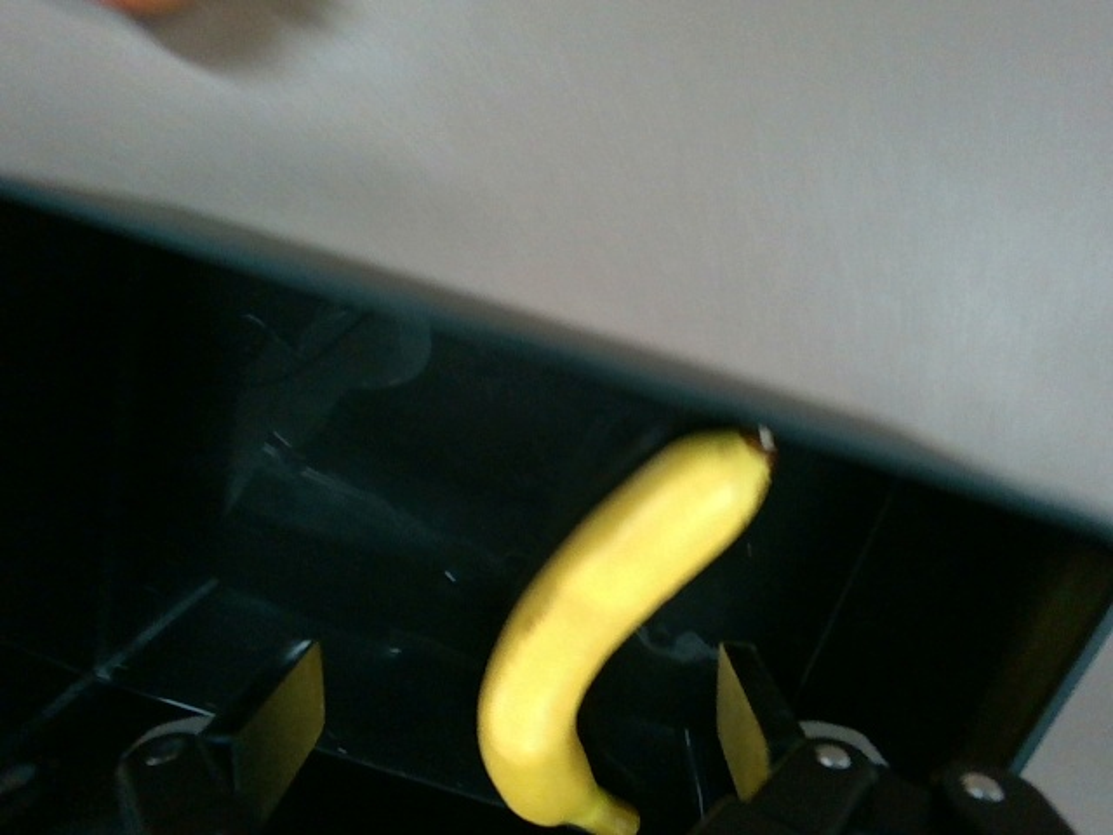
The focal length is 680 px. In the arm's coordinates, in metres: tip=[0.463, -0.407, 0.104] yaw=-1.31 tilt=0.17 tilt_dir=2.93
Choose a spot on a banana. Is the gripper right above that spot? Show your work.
Banana: pixel (611, 574)
Spot straight below the gripper: (557, 515)
Error right in the picture ≈ 0.022 m
Error up in the picture ≈ -0.005 m
Picture right, in the arm's axes = (cos(yaw), sin(yaw)) = (cos(-1.31), sin(-1.31)) = (0.258, -0.966)
Picture up, in the arm's axes = (-sin(yaw), cos(yaw)) = (0.966, 0.258)
Move = error right · picture right + error up · picture up = 0.022 · (0.258, -0.966) + (-0.005) · (0.966, 0.258) = (0.001, -0.023) m
Goal = tip + move = (0.463, -0.407) + (0.001, -0.023) = (0.464, -0.430) m
Length of the move = √(0.001² + (-0.023)²) = 0.023 m
Lined up (within 0.02 m)? 0.023 ≥ 0.02, so no
